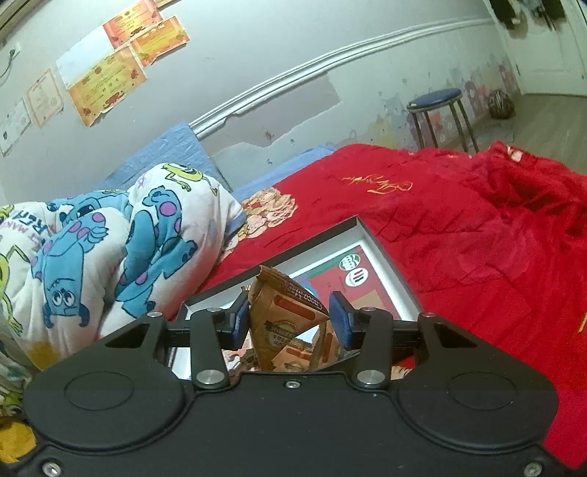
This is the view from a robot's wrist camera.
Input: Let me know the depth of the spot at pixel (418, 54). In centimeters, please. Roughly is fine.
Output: 135 cm.
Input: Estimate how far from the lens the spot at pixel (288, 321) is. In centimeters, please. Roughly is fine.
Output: 13 cm.
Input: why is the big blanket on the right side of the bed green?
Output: it isn't green, that blanket is red.
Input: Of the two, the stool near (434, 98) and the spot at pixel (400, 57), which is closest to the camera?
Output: The stool near (434, 98).
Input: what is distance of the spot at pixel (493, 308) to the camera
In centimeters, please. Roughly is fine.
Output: 19 cm.
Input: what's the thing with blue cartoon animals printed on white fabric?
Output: a bundled-up blanket or bedding
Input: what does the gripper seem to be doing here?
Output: it seems to be moving a shiny orange-brown packet into or out of a white-rimmed box on the bed.
